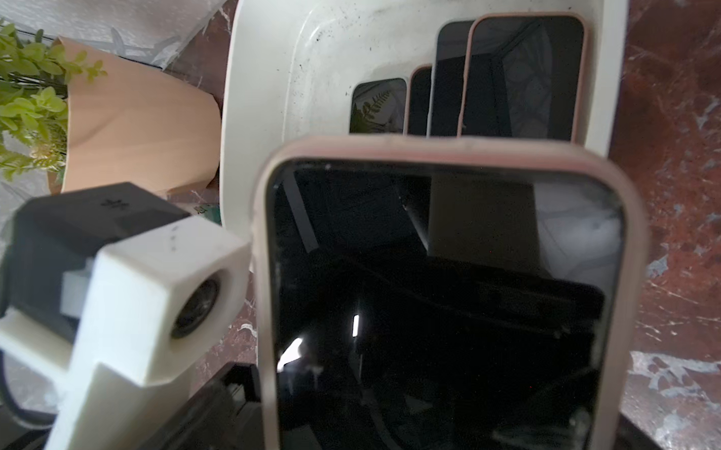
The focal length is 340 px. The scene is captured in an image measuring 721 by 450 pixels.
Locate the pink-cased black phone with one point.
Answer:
(446, 318)

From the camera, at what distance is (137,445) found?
4.83 inches

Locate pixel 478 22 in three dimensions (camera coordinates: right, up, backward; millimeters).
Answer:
(80, 128, -215)

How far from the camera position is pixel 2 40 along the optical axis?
37.4 cm

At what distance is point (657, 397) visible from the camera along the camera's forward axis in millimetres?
192

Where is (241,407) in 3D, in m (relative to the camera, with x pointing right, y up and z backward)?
(-0.044, -0.064, -0.139)

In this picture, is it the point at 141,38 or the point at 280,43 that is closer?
the point at 280,43

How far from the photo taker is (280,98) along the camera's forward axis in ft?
1.354

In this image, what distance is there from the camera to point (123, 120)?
447 mm

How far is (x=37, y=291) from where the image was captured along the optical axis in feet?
0.290

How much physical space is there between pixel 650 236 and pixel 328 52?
335mm

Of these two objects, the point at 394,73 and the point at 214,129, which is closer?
the point at 394,73

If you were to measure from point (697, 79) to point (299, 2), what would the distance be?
1.138 ft

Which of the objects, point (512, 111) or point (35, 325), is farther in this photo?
point (512, 111)

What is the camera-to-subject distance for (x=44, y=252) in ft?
0.277

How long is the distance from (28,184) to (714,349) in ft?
3.019

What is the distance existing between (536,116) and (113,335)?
221 mm

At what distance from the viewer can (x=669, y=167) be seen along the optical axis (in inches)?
7.08
